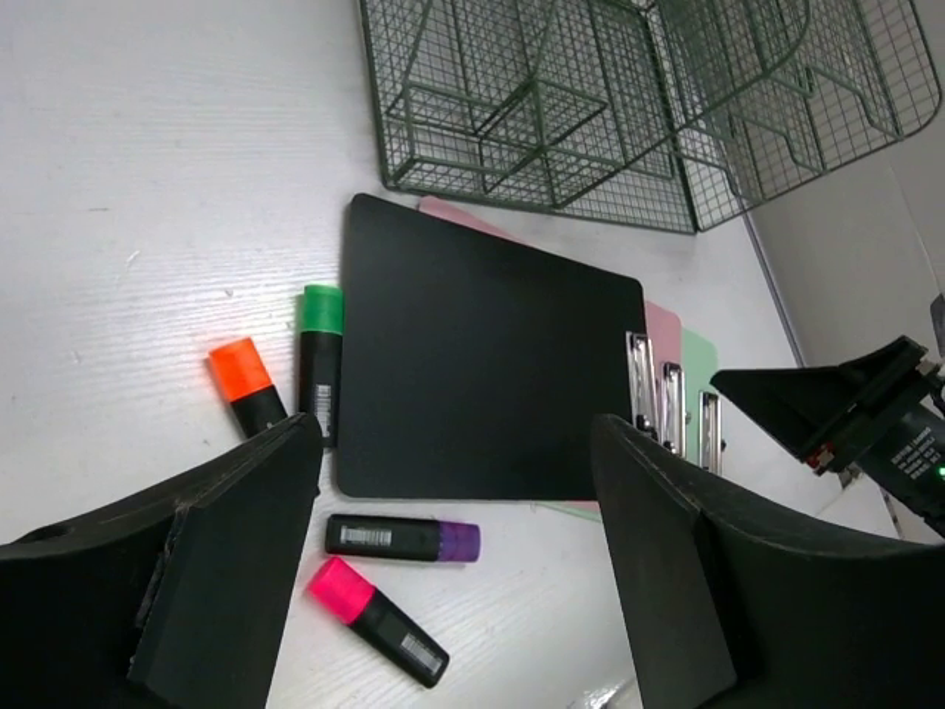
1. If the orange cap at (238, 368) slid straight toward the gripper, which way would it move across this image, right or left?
right
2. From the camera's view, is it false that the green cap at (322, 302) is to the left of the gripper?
no
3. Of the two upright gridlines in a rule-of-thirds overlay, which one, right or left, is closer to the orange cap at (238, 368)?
left
